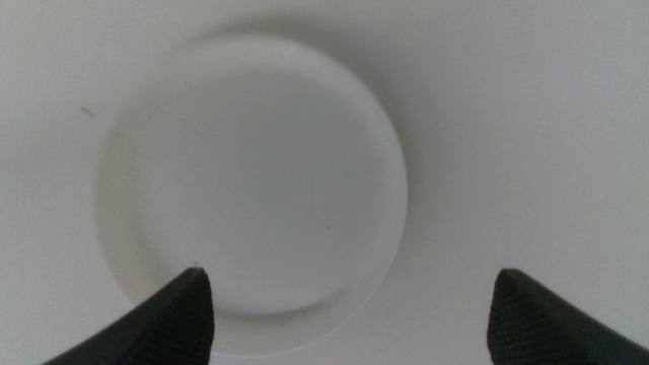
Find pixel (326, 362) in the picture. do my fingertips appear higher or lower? higher
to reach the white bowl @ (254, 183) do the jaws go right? nope
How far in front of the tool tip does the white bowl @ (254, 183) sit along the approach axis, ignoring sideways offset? 16.0 centimeters
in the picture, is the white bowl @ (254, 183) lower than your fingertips nope
